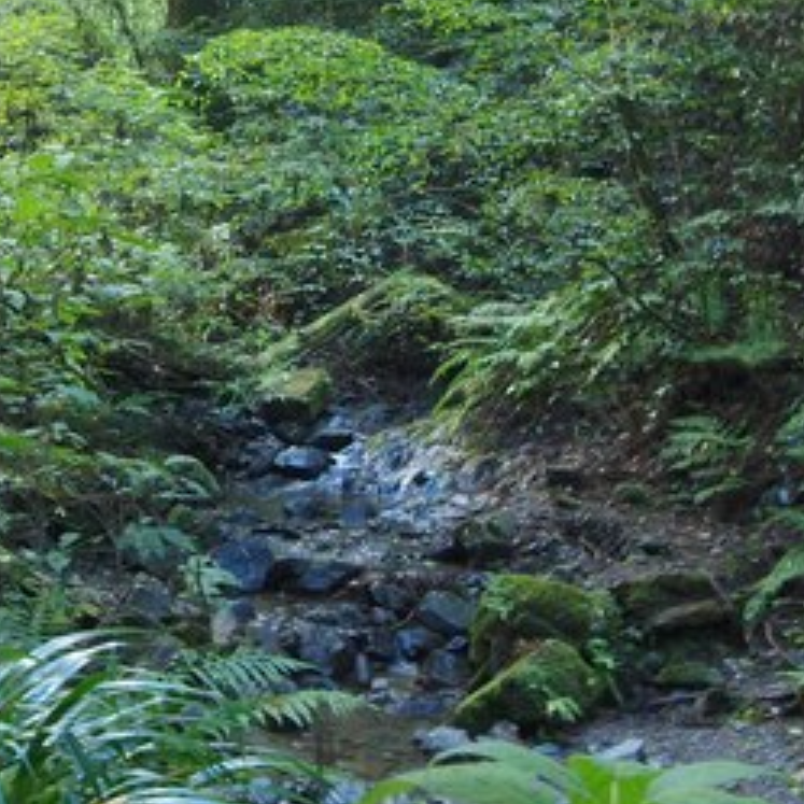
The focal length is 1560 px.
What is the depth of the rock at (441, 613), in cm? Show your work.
Edges: (413, 612), (475, 612)
Real size ≈ 29.2 cm
Apparent size = 475 − 413 = 62 px
Depth = focal length × real size ÷ apparent size = 1560 × 29.2 ÷ 62 = 734.7 cm
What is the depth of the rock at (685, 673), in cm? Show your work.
Edges: (653, 677), (725, 677)
Real size ≈ 30.9 cm
Apparent size = 725 − 653 = 72 px
Depth = focal length × real size ÷ apparent size = 1560 × 30.9 ÷ 72 = 669.5 cm
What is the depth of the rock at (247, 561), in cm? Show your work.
Edges: (211, 559), (275, 559)
Real size ≈ 31.9 cm
Apparent size = 275 − 211 = 64 px
Depth = focal length × real size ÷ apparent size = 1560 × 31.9 ÷ 64 = 777.6 cm
